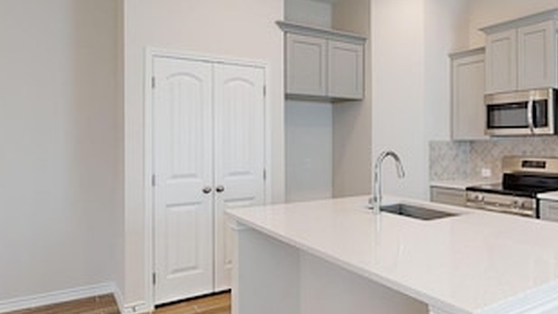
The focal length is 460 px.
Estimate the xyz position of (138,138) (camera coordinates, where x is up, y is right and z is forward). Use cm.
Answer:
(16, -100, 393)

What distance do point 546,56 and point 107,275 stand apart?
13.8 feet

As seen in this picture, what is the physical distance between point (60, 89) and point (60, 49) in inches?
12.8

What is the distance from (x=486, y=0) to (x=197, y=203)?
3.53 meters

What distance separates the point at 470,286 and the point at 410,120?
351 centimetres

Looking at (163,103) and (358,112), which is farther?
(358,112)

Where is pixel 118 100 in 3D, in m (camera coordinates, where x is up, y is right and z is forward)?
(0.48, -1.23, 4.23)

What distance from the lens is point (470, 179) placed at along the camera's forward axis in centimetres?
475

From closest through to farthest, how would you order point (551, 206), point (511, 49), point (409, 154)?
1. point (551, 206)
2. point (511, 49)
3. point (409, 154)

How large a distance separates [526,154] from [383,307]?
2806mm

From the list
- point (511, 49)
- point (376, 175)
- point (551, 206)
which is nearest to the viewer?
point (376, 175)

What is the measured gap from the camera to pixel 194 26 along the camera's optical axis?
13.3ft

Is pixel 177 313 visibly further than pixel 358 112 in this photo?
No

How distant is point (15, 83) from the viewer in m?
4.22

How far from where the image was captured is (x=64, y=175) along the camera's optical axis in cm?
438

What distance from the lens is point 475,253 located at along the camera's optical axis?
1647mm

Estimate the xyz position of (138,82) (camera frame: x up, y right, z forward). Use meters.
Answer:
(0.58, -1.00, 3.91)

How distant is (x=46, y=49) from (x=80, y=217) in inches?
54.9

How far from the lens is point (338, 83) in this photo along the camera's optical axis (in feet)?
15.3

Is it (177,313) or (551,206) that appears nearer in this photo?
(551,206)

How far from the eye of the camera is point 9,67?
165 inches

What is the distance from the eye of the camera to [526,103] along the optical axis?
12.1 ft

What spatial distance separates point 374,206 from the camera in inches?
107
